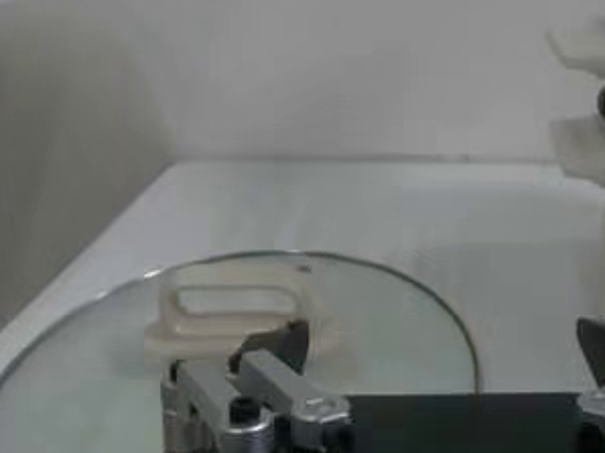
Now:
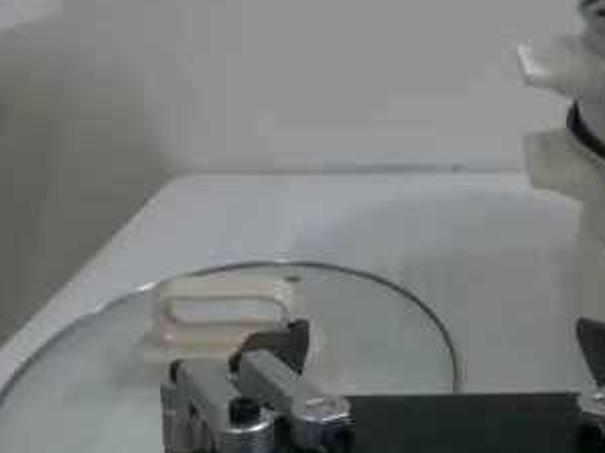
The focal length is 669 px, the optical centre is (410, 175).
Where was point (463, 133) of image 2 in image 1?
[477, 121]
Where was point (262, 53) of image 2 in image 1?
[271, 35]
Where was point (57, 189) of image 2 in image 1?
[56, 172]
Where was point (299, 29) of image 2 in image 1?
[310, 10]
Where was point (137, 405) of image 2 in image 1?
[140, 397]
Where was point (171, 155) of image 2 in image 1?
[173, 137]
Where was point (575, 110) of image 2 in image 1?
out of view
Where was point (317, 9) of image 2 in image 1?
out of view
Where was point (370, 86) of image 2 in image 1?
[382, 71]
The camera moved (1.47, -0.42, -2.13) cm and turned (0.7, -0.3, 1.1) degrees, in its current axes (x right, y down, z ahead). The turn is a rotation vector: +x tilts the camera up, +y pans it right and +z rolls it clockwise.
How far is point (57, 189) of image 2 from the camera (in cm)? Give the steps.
Match in image 1: (56, 172)
Lens distortion: small
Without the rotation = (56, 172) rotated by (-0.7, 0.3, -1.1) degrees = (61, 187)
Shift in x = 61 - 57 = 4 px, too small to triangulate
Depth ~ 78.3 cm
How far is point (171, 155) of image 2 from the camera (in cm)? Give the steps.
Match in image 1: (173, 137)
Lens distortion: small
Without the rotation = (173, 137) rotated by (-0.7, 0.3, -1.1) degrees = (176, 150)
Shift in x = 176 - 171 = 5 px, too small to triangulate
Depth ~ 76.1 cm
